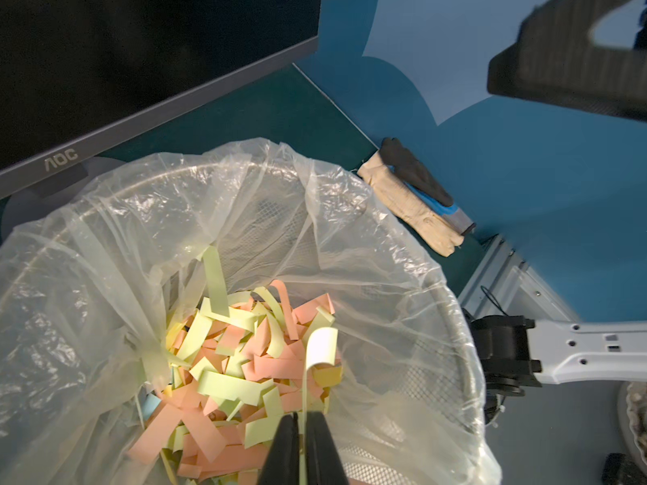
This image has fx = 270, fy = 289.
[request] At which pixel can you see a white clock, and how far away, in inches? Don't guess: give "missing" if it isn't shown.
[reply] missing
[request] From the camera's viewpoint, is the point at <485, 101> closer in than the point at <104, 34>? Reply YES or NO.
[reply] NO.
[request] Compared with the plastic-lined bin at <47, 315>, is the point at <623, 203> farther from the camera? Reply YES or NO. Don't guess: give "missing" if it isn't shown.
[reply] YES.
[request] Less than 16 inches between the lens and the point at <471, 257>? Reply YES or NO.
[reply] NO.
